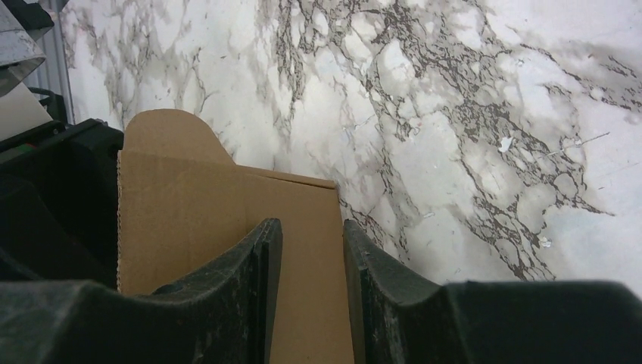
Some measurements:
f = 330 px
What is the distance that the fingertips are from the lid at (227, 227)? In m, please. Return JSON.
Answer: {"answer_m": 0.037}
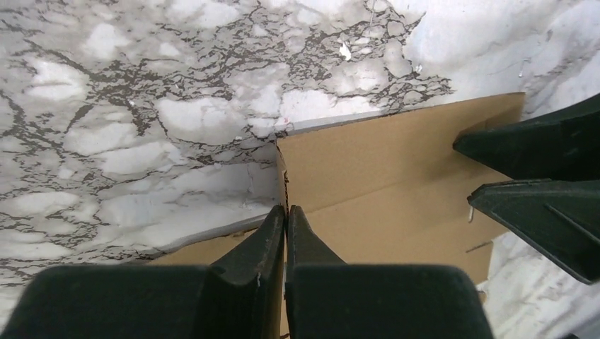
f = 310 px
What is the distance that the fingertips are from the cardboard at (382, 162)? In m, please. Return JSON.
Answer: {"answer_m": 0.083}
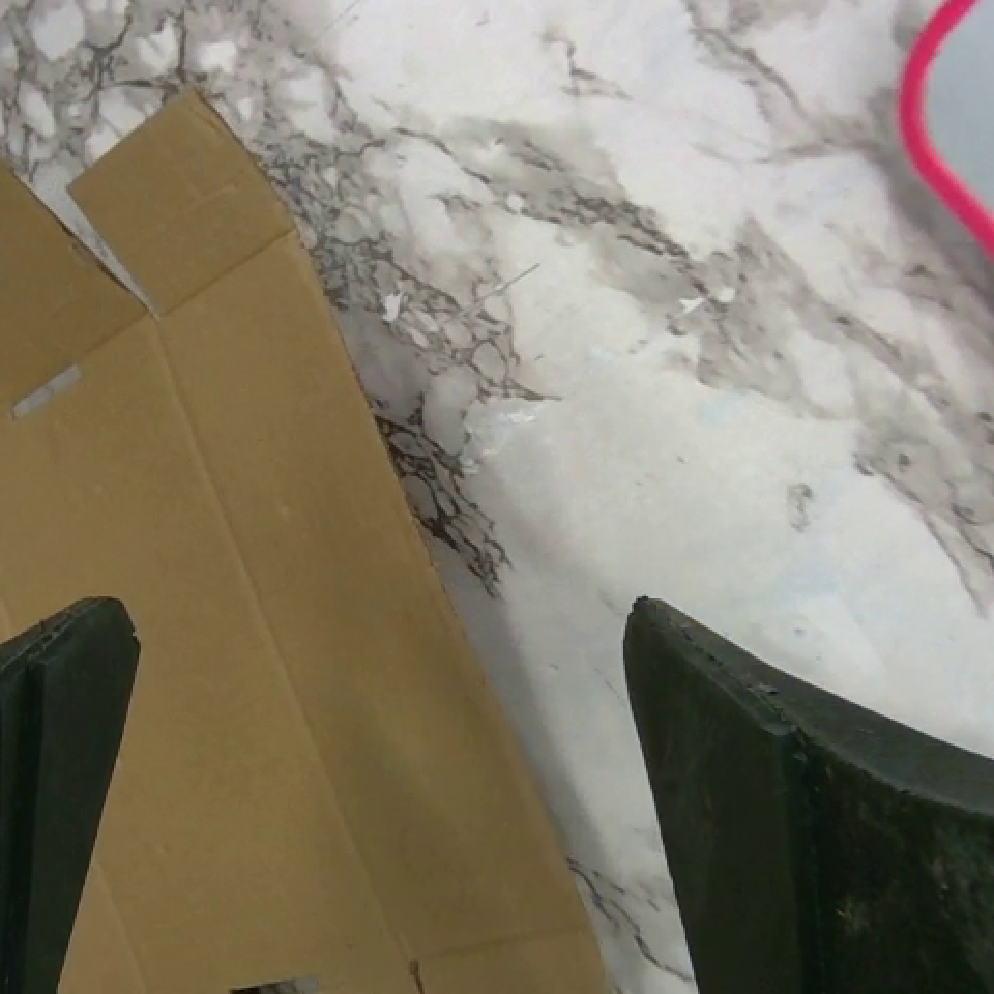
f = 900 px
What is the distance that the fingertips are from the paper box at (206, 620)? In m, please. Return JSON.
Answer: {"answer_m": 0.097}
